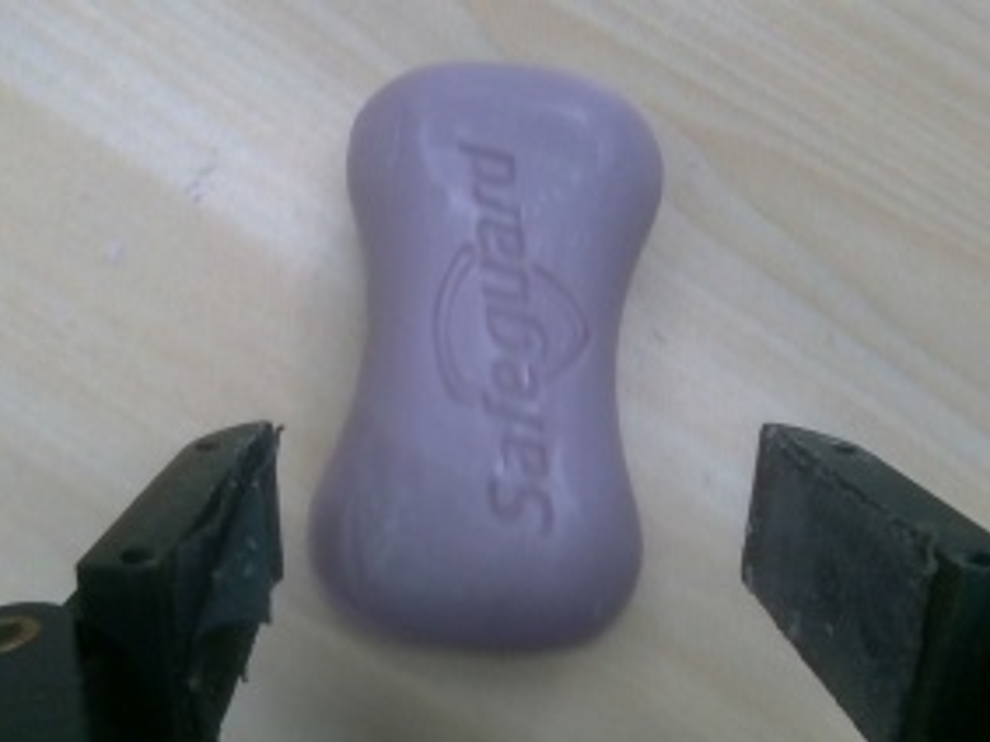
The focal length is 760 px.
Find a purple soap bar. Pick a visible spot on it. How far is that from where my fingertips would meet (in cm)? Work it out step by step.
Where the fingertips would meet: at (503, 463), depth ≈ 11.2 cm
Purple soap bar: at (474, 512), depth ≈ 11.3 cm
Forward = object depth − fingertip depth = 11.3 − 11.2 = 0.1 cm
Right of the fingertips ≈ -0.4 cm
Down from the fingertips ≈ 0.7 cm
Straight-line distance = √(forward² + right² + down²) = √(0.1² + (-0.4)² + 0.7²) = 0.8 cm
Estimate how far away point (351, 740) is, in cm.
13.6
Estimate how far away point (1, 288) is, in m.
0.141
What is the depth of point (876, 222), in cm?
15.3
